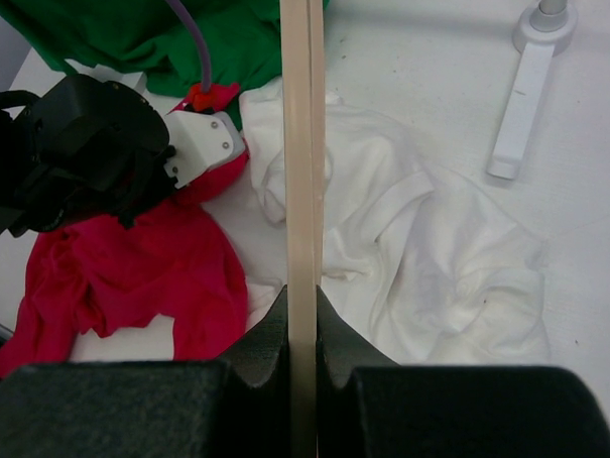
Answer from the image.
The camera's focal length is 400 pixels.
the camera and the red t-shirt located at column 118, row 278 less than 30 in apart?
yes
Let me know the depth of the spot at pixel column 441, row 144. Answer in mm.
448 mm from the camera.
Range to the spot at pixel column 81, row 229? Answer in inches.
That's 18.5 in.
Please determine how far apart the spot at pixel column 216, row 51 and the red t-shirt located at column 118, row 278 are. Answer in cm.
About 31.6 cm, straight-line.
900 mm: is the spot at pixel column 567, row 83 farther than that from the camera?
no
